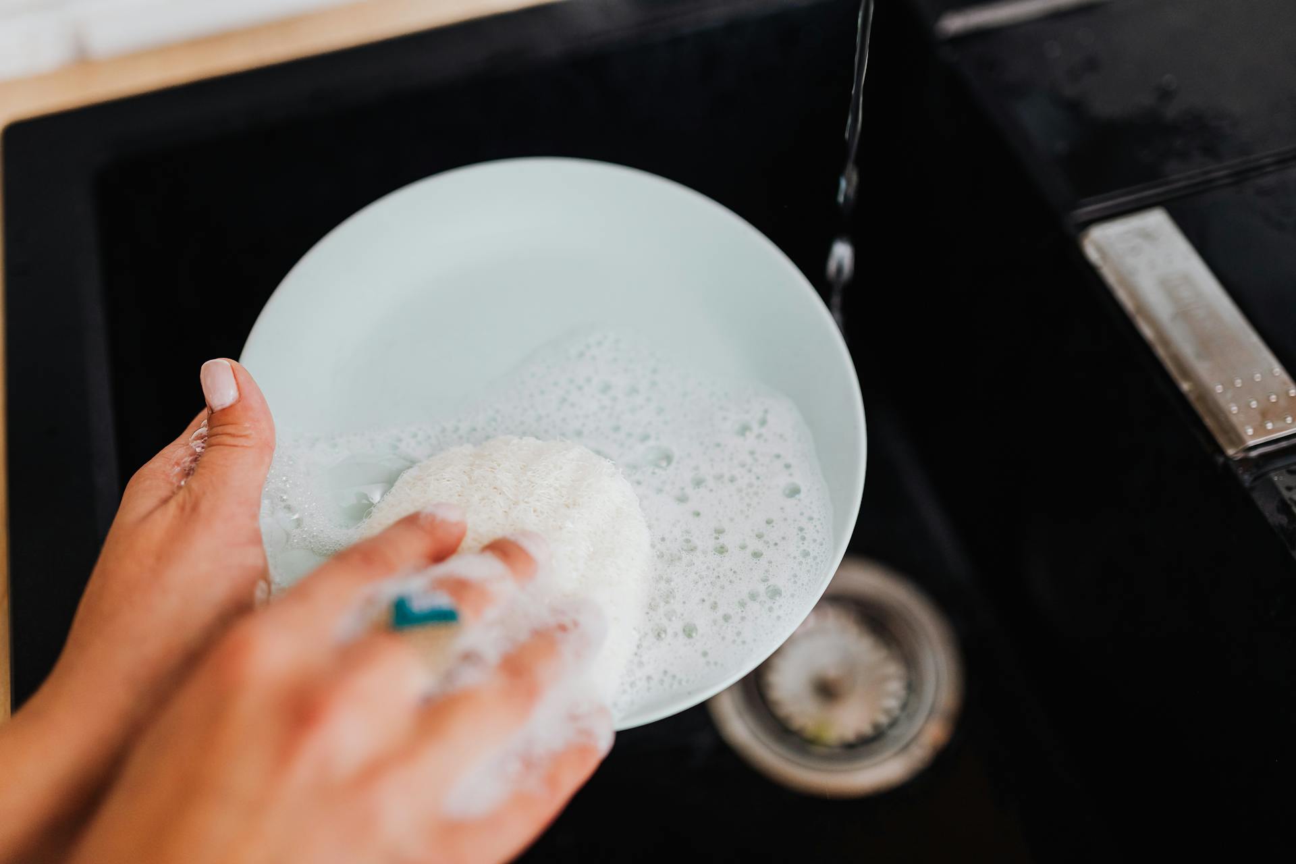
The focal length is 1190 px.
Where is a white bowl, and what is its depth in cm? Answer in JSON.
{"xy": [543, 287], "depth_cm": 41.2}
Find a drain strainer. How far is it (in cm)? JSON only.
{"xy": [850, 690], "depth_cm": 52.0}
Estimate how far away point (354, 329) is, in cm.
39.7
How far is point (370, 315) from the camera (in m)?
0.401
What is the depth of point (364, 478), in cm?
36.3
